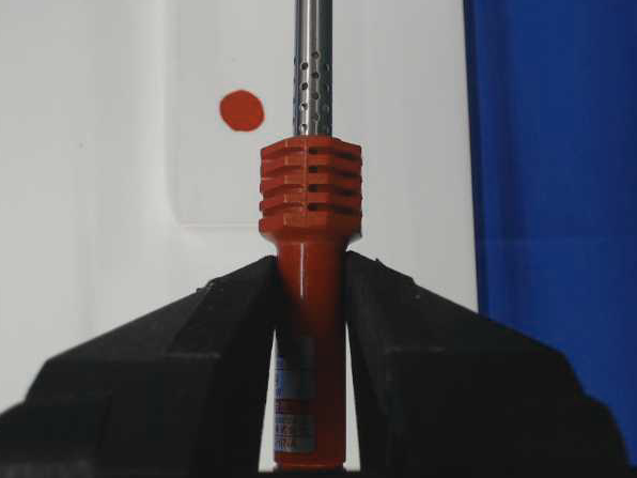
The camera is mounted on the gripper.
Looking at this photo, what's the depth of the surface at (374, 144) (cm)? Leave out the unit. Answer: 31.7
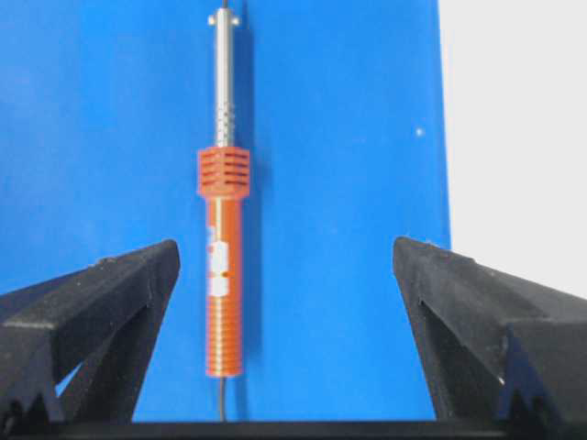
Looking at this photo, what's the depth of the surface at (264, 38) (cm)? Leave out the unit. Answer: 29.4
